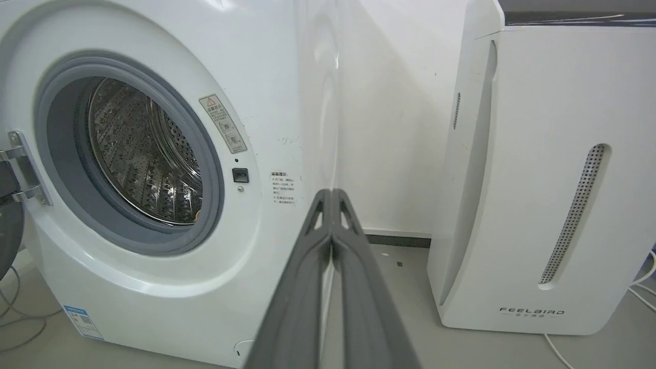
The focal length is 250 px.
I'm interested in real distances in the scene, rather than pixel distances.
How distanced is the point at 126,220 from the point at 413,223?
84.0 cm

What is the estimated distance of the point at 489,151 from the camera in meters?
0.45

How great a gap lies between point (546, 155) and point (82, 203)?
834mm

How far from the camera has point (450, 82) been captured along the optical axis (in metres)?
0.74

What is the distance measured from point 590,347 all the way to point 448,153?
588mm

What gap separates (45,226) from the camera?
1.516ft

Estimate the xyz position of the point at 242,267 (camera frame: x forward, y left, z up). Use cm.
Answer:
(41.1, 13.8, -14.0)

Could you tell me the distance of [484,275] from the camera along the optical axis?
1.775 feet

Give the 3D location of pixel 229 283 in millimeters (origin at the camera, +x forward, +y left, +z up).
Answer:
(430, 167, -174)

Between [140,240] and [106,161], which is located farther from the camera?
[106,161]

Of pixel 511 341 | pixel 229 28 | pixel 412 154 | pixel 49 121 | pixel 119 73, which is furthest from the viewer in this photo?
pixel 412 154

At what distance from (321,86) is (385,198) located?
1.858ft

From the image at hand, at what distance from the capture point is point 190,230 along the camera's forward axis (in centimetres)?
41.9

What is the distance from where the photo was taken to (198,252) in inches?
17.47

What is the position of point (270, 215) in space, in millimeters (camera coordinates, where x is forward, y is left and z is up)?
(363, 82, -48)

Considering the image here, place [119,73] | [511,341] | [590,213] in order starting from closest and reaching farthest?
1. [119,73]
2. [590,213]
3. [511,341]

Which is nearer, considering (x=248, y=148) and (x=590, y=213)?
(x=248, y=148)

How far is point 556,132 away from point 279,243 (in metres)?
0.49

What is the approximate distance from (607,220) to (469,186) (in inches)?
9.93

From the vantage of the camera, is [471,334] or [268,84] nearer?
[268,84]

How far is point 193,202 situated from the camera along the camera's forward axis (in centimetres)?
75.6

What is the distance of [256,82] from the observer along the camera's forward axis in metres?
0.29

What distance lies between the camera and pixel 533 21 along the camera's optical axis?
371mm
